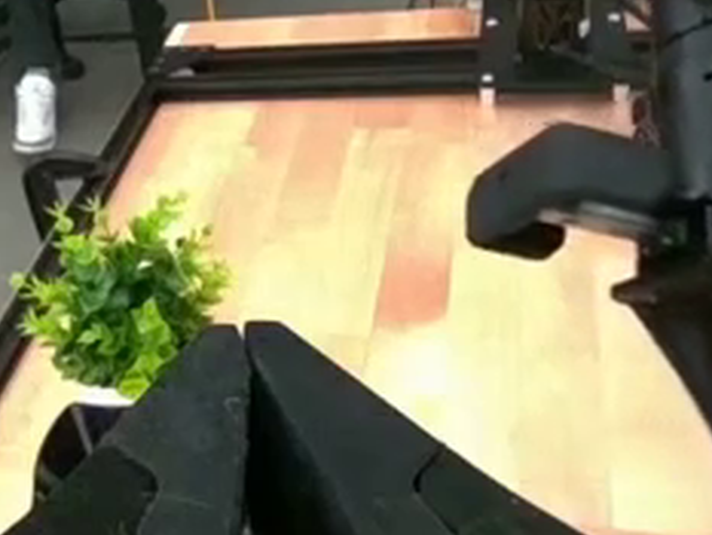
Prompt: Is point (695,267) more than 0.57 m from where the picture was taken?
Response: Nope

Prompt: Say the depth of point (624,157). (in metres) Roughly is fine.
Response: 0.33

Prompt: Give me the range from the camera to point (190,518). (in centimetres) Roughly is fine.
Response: 6

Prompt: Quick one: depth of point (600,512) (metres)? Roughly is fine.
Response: 0.55

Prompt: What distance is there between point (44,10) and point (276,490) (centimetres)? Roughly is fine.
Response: 238

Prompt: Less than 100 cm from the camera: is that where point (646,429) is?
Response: Yep

